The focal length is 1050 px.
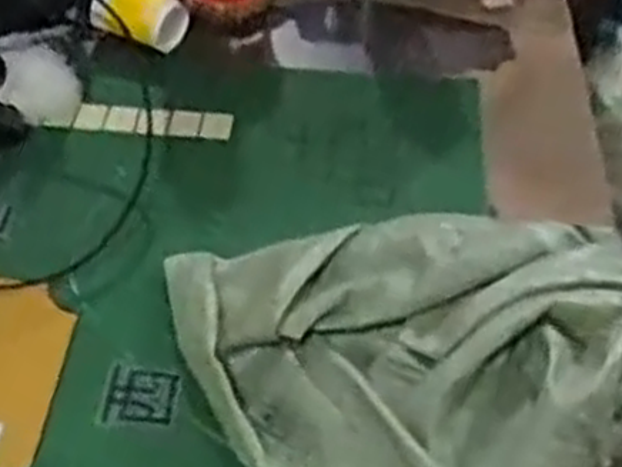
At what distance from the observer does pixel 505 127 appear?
116.0 centimetres

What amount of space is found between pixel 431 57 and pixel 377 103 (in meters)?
0.094

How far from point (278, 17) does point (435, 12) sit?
20.4cm

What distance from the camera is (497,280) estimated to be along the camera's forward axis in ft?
2.690

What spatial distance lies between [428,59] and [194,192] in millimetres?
310

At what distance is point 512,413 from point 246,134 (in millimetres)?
393

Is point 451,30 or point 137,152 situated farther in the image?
point 451,30

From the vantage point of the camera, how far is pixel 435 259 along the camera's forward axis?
0.826 m

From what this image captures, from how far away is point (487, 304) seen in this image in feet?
2.631

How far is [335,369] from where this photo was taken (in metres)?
0.783

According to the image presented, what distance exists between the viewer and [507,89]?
46.14 inches

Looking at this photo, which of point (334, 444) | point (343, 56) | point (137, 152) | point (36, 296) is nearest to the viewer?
point (334, 444)

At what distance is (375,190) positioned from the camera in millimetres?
1045

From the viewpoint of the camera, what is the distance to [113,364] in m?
0.806

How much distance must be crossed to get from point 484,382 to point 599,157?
0.464m

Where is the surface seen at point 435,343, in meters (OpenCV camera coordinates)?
(0.090, 0.081, 0.786)

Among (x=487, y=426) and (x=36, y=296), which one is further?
(x=36, y=296)

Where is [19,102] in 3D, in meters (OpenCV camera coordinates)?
(-0.290, -0.131, 1.019)

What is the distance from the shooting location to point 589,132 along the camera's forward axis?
1185 millimetres

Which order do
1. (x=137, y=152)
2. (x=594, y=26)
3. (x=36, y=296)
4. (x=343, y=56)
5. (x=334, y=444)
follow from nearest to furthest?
(x=334, y=444) < (x=36, y=296) < (x=137, y=152) < (x=343, y=56) < (x=594, y=26)

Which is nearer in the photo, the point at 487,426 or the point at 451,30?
the point at 487,426

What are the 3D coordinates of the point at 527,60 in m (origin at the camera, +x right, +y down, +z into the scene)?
(0.235, -0.189, 1.191)

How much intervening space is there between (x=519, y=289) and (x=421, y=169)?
0.263 metres
